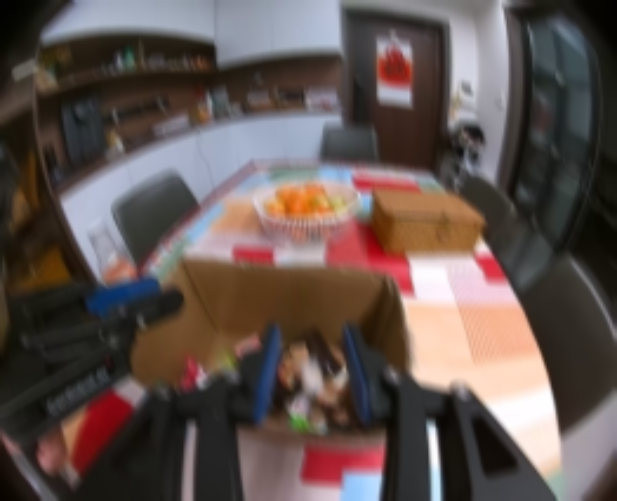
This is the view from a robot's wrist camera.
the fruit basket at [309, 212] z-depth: 489 millimeters
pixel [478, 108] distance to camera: 1389 millimeters
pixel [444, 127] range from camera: 1643 millimeters
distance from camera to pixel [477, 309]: 351 millimeters
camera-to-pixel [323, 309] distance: 256 millimeters
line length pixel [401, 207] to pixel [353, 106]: 1913 millimeters
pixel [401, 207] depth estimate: 451 millimeters
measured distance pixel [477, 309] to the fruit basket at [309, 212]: 387 millimeters
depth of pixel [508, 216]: 483 millimeters
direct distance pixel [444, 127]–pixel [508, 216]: 1739 millimeters
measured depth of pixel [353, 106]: 1805 millimeters
